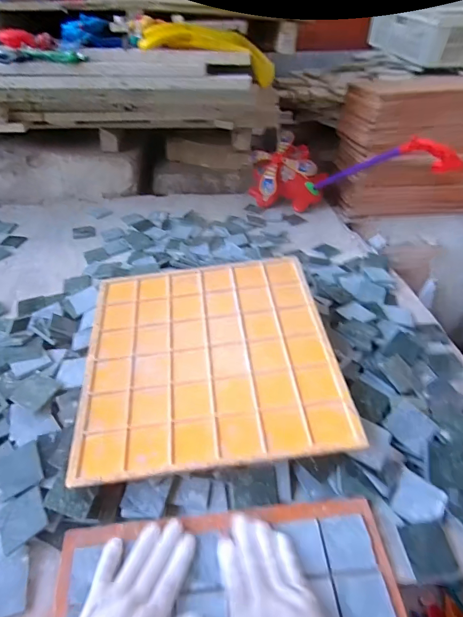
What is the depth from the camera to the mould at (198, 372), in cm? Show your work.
Opposite edges: (65, 476), (366, 434)
Real size across the view ≈ 42.6 cm
Apparent size = √((366 − 65)² + (476 − 434)²) = 304 px
Focal length ≈ 380 px
Depth = focal length × real size ÷ apparent size = 380 × 42.6 ÷ 304 = 53.2 cm
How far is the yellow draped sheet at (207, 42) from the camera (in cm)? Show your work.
Opposite edges: (139, 26), (275, 68)
Real size across the view ≈ 30.7 cm
Apparent size = √((275 − 139)² + (68 − 26)²) = 142 px
Depth = focal length × real size ÷ apparent size = 380 × 30.7 ÷ 142 = 82.2 cm
